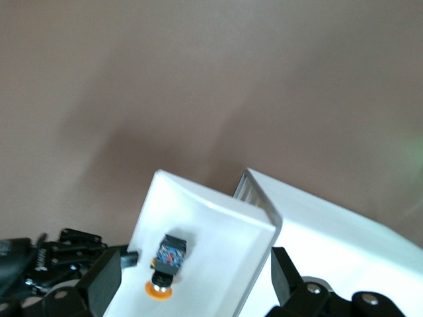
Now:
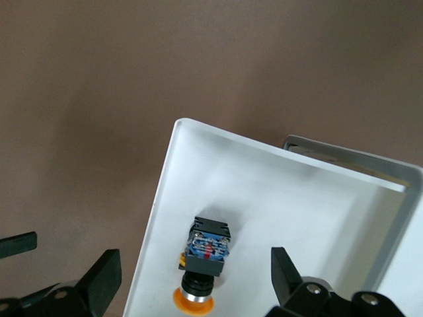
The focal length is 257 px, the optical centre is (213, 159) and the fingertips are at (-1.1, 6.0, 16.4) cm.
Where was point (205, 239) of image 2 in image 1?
[168, 250]
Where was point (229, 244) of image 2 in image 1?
[185, 254]
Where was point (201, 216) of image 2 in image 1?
[169, 234]
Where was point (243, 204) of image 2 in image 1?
[198, 228]
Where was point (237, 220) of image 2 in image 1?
[193, 239]
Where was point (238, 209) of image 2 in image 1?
[195, 231]
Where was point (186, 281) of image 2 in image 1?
[154, 276]
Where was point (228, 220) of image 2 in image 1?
[187, 239]
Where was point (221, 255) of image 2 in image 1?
[178, 262]
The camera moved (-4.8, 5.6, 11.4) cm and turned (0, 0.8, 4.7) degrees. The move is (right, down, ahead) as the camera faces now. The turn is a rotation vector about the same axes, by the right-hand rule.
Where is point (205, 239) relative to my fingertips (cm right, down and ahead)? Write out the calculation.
Same point in image 1: (168, 250)
Lens distortion: small
Without the rotation = (168, 250) rotated by (0, -0.8, -4.7) degrees = (172, 254)
Disparity in x = 172 - 205 = -33 px
Pixels from centre = 172 - 213 = -41 px
Depth = (focal length × move right - pixels from centre × move ahead) / disparity = (257 × (-4.8) - (-41) × 11.4) / (-33) = (-1233.6 - (-467.4)) / (-33) = -766.2 / (-33) = 23.2 cm
Right of the camera = (x - centre x) × depth / focal length = (205 - 213) × 23.2 / 257 = -0.7 cm
Down from the camera = (y - centre y) × depth / focal length = (239 - 159) × 23.2 / 257 = 7.2 cm
From the fingertips = (right, down, depth) - fingertips = (-0.7, 7.2, 23.2) - (-1.1, 6.0, 16.4) = (0.4, 1.2, 6.8) cm
Would the fingertips close on that exact spot? no
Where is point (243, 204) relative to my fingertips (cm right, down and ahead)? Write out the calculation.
Same point in image 1: (198, 228)
Lens distortion: small
Without the rotation = (198, 228) rotated by (0, -0.8, -4.7) degrees = (200, 229)
Disparity in x = 200 - 243 = -43 px
Pixels from centre = 200 - 213 = -13 px
Depth = (focal length × move right - pixels from centre × move ahead) / disparity = (257 × (-4.8) - (-13) × 11.4) / (-43) = (-1233.6 - (-148.2)) / (-43) = -1085.4 / (-43) = 25.2 cm
Right of the camera = (x - centre x) × depth / focal length = (243 - 213) × 25.2 / 257 = 2.9 cm
Down from the camera = (y - centre y) × depth / focal length = (204 - 159) × 25.2 / 257 = 4.4 cm
From the fingertips = (right, down, depth) - fingertips = (2.9, 4.4, 25.2) - (-1.1, 6.0, 16.4) = (4.0, -1.6, 8.8) cm
Would the fingertips close on that exact spot? no
